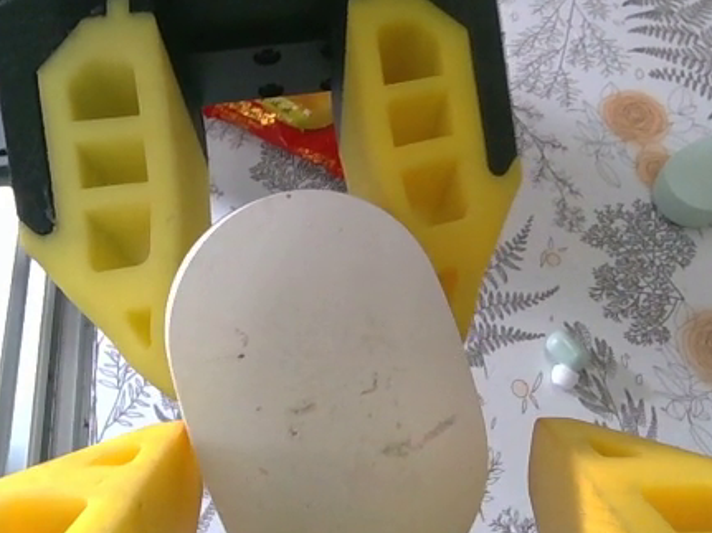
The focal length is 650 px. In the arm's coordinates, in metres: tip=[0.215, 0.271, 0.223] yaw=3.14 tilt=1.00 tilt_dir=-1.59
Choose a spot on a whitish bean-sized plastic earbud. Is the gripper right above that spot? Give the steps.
Whitish bean-sized plastic earbud: pixel (565, 352)
Going straight down, the gripper lands at: (368, 452)
Offset right in the picture ≈ 0.100 m
Offset up in the picture ≈ 0.083 m
Picture right, in the arm's axes = (cos(yaw), sin(yaw)) = (cos(3.14), sin(3.14)) = (-1.000, 0.002)
Picture up, in the arm's axes = (-sin(yaw), cos(yaw)) = (-0.002, -1.000)
Move = offset right × picture right + offset up × picture up = 0.100 × (-1.000, 0.002) + 0.083 × (-0.002, -1.000) = (-0.100, -0.083) m
New position = tip + move = (0.215, 0.271) + (-0.100, -0.083) = (0.115, 0.188) m
Distance to move = √((-0.100)² + (-0.083)²) = 0.130 m
Lined up (within 0.02 m)? 0.130 ≥ 0.02, so no
